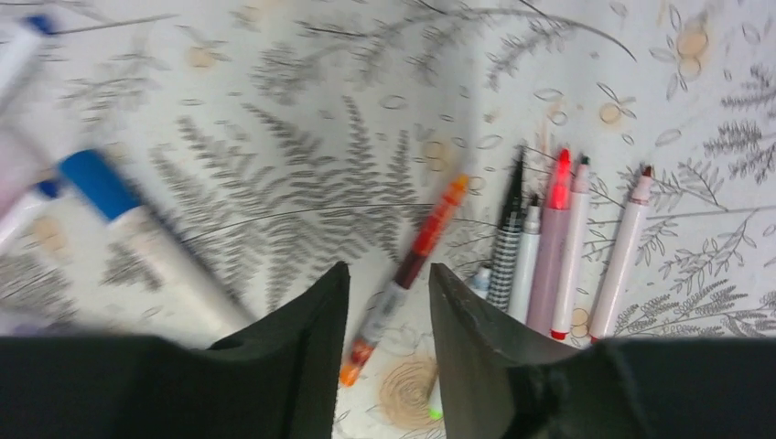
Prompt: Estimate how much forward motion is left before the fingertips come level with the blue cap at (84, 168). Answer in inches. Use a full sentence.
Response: The gripper's remaining advance to be level with the blue cap at (84, 168) is 1.6 inches.

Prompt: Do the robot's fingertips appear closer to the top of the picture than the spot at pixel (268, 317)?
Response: Yes.

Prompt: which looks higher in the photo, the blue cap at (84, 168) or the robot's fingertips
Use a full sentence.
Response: In the photo, the blue cap at (84, 168) appears higher than the robot's fingertips.

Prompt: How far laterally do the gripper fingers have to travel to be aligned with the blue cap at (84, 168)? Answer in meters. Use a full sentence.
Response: I need to move sideways to line up with the blue cap at (84, 168), and the move is 0.128 meters left.

